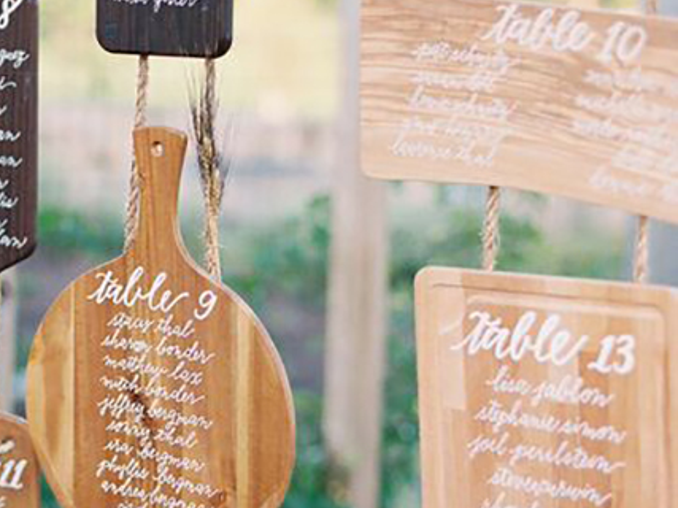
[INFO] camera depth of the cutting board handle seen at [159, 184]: 2.1 meters
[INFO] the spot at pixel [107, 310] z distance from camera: 2.2 meters
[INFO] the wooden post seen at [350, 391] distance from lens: 4.1 meters
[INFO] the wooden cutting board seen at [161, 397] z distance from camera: 2.2 meters
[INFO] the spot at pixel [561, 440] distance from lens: 2.0 meters
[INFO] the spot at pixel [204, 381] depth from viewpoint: 2.1 meters
